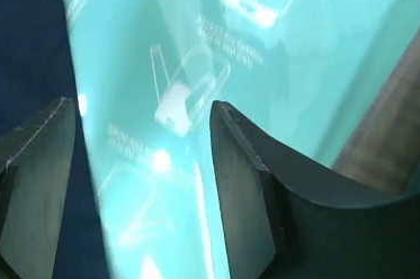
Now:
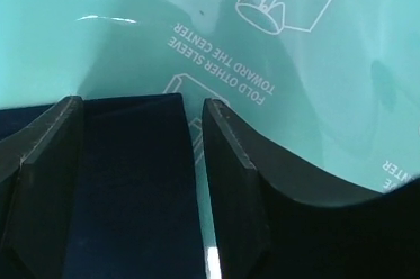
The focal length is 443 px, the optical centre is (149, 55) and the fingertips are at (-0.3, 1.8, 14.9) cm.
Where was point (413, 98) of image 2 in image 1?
out of view
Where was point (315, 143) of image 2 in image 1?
[153, 5]
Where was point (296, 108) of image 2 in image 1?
out of view
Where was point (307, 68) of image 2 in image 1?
out of view
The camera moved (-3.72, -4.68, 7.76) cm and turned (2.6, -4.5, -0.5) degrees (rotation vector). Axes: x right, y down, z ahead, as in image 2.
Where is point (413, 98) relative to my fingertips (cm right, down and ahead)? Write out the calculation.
Same point in image 1: out of view, so can't triangulate
Depth ≈ 15.0 cm
Right of the camera ≈ 9.1 cm
Down from the camera ≈ 1.5 cm
From the fingertips = (right, down, depth) − fingertips = (9.1, 1.5, 15.0) − (-0.3, 1.8, 14.9) = (9.4, -0.3, 0.1) cm
Between the fingers? no
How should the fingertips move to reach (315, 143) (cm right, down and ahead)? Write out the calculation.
Same point in image 1: (153, 5)
Lens distortion: small
With the camera's turn undone = (153, 5) rotated by (-2.6, 4.5, 0.5) degrees = (188, 25)
Shift in x = 188 − 315 = -127 px
Pixels from centre = 188 − 149 = 39 px
Depth = (focal length × move right − pixels from centre × move ahead) / shift = (443 × (-3.72) − 39 × 7.76) / (-127) = (-1647.96 − 302.64) / (-127) = -1950.6 / (-127) = 15.4 cm
Right of the camera = (x − centre x) × depth / focal length = (315 − 149) × 15.4 / 443 = 5.8 cm
Down from the camera = (y − centre y) × depth / focal length = (143 − 55) × 15.4 / 443 = 3.1 cm
From the fingertips = (right, down, depth) − fingertips = (5.8, 3.1, 15.4) − (-0.3, 1.8, 14.9) = (6.1, 1.3, 0.5) cm
Between the fingers? no
